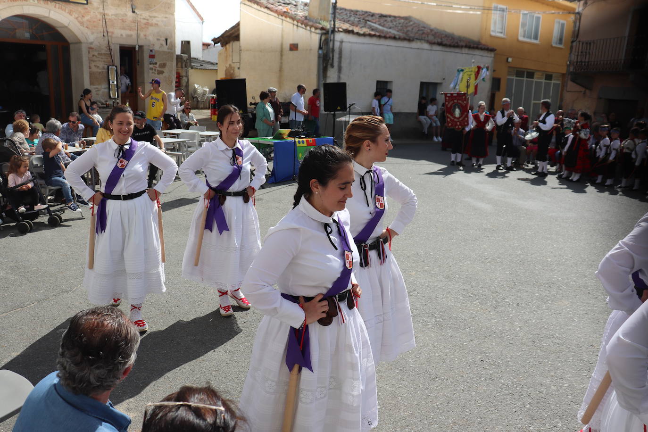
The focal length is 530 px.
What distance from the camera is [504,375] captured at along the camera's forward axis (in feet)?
13.5

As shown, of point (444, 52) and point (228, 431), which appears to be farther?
point (444, 52)

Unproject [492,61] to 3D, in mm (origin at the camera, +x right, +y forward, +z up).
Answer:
(8330, 26078, 7675)

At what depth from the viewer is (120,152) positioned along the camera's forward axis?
4586 mm

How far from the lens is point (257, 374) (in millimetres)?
2627

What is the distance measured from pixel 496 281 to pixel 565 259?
1.59 metres

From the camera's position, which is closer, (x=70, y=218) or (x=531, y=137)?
(x=70, y=218)

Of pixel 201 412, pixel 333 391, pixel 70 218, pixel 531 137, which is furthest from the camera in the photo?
pixel 531 137

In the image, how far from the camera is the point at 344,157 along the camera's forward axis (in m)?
2.56

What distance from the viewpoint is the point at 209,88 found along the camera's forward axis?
1355 inches

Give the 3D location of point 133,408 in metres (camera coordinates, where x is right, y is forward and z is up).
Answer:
(-1.29, 3.57, -1.31)

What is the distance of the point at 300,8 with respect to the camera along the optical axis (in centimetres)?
2438

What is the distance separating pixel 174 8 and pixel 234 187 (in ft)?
46.3

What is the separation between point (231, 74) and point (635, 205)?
19736 mm

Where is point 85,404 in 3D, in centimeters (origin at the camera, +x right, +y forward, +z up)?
(-81, 179, -64)

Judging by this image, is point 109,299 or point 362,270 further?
point 109,299

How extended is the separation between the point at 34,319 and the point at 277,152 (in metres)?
7.71

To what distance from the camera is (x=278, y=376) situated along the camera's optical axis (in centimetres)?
255

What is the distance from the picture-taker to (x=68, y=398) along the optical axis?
5.85 ft

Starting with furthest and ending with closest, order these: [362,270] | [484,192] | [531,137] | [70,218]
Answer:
[531,137]
[484,192]
[70,218]
[362,270]

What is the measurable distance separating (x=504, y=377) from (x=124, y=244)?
132 inches

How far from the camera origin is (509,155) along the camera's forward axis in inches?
606

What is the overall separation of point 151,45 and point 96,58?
6.14 feet
